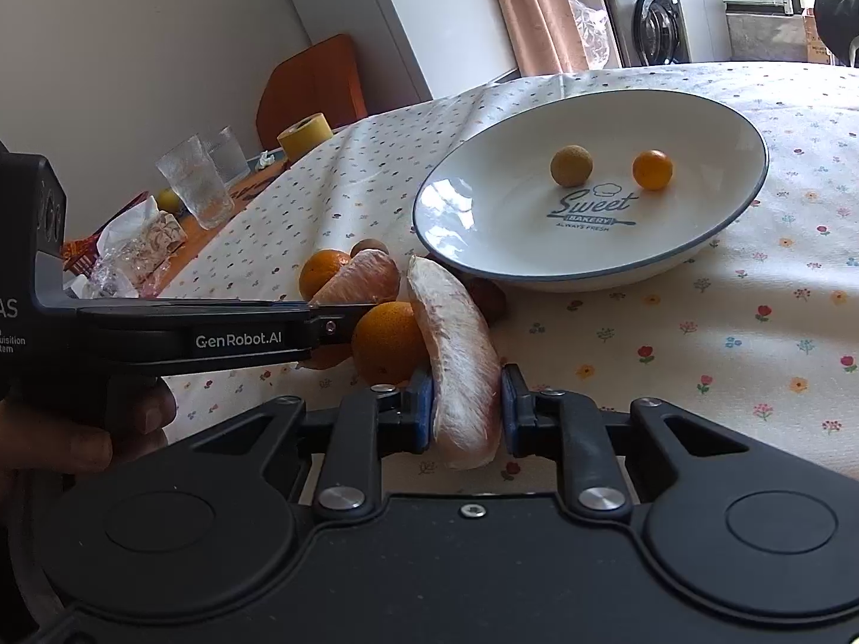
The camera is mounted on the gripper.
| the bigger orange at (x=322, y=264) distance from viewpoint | 25.3 cm. |
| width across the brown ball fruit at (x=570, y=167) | 2.8 cm. |
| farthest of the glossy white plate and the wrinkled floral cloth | The glossy white plate. |
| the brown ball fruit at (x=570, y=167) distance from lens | 26.9 cm. |
